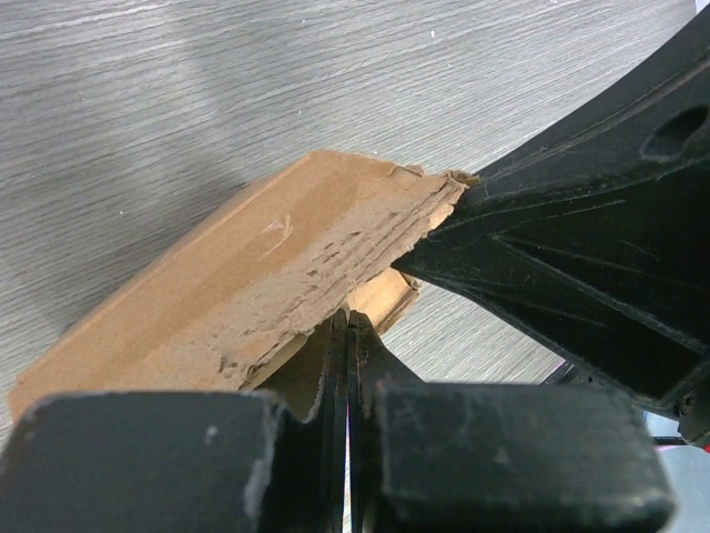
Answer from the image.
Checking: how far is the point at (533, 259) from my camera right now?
4.0 in
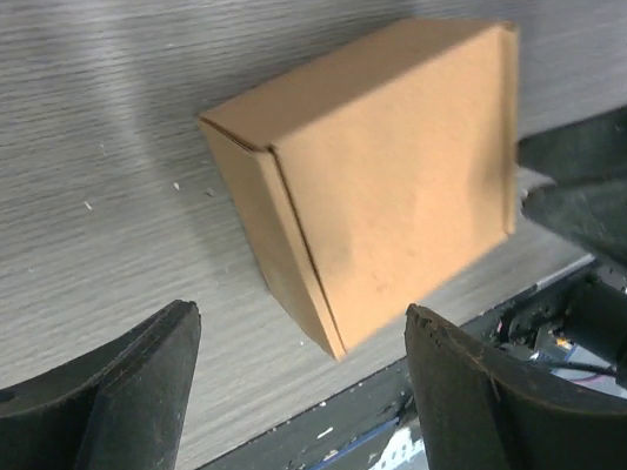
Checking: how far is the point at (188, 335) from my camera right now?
5.2 in
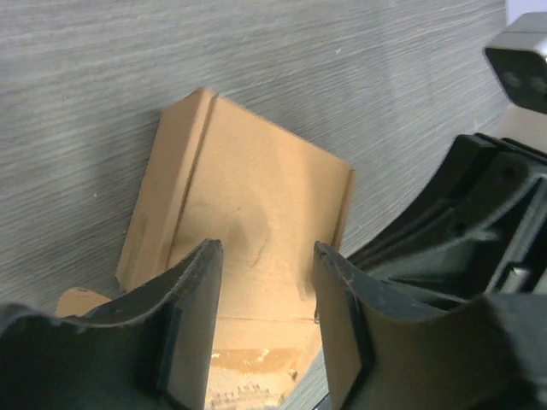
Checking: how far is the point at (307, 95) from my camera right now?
10.4 in
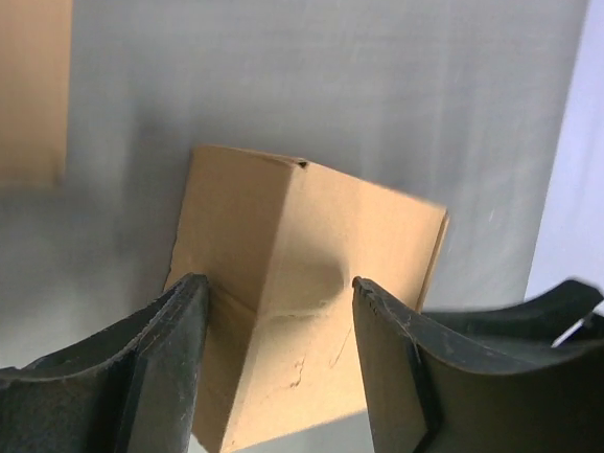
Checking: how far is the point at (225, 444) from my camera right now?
5.3 in
